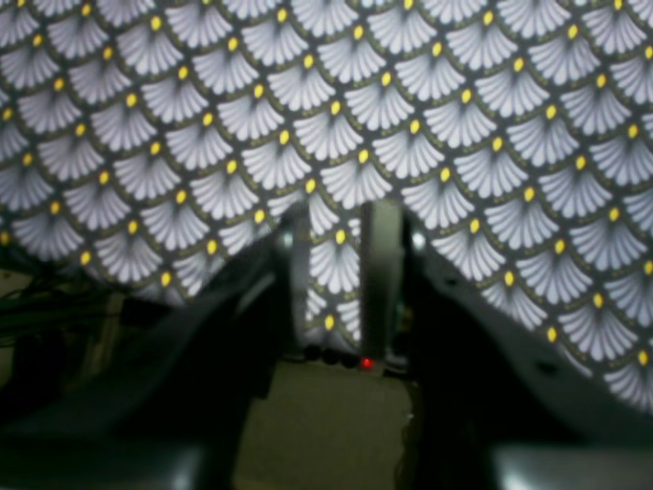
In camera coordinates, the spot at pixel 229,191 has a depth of 17.6 centimetres.
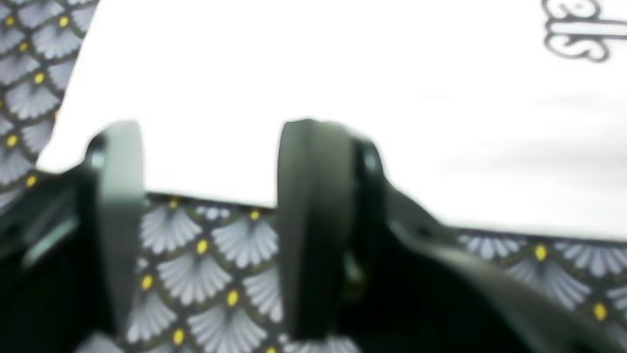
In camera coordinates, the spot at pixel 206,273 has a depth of 21.9 centimetres.
